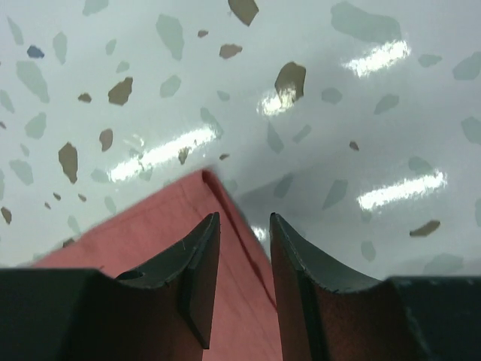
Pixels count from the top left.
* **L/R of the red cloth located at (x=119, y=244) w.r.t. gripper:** Left
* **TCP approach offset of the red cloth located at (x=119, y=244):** 0.8 centimetres
